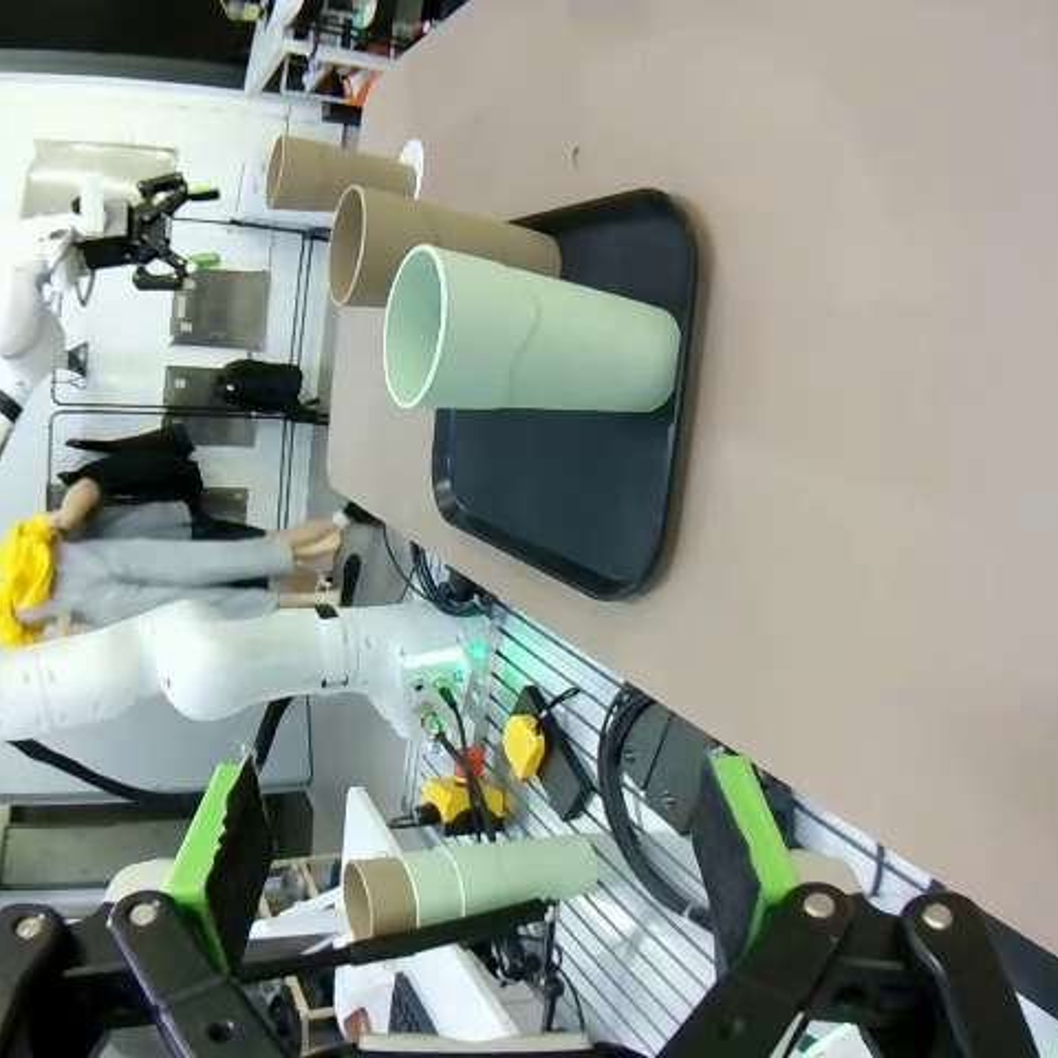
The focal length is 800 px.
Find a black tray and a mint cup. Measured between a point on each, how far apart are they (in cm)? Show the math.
Black tray: pixel (567, 490), depth ~ 56.6 cm
Mint cup: pixel (483, 331), depth ~ 38.1 cm
Gap across the image ~ 9.1 cm
Depth gap = 56.6 - 38.1 = 18.5 cm
Total distance = sqrt(gap across the image**2 + depth gap**2) = sqrt(9.1**2 + 18.5**2) = 20.6 cm
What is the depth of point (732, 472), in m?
0.417
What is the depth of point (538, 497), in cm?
60.4
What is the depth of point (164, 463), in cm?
384.1
